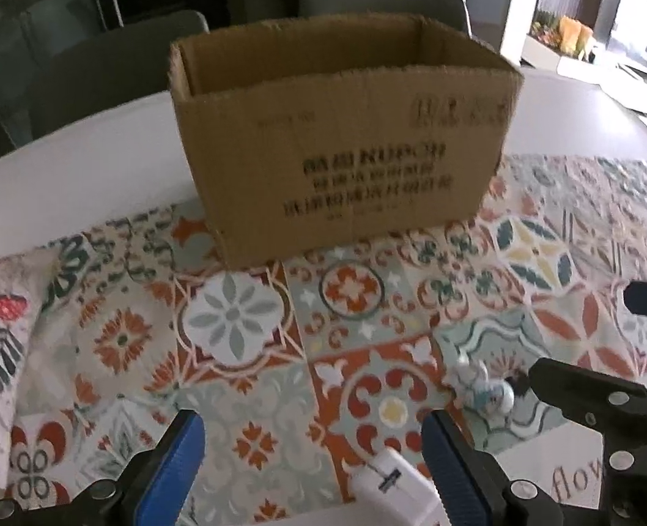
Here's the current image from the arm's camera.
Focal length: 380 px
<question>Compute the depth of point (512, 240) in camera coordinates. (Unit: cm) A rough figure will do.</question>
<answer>32 cm</answer>
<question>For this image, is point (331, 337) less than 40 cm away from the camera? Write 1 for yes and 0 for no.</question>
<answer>1</answer>
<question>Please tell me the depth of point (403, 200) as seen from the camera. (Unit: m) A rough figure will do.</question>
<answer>0.29 m</answer>
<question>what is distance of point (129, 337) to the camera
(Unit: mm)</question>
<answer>262 mm</answer>
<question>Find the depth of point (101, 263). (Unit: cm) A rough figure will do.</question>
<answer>31 cm</answer>
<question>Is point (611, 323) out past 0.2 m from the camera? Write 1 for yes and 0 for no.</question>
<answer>1</answer>
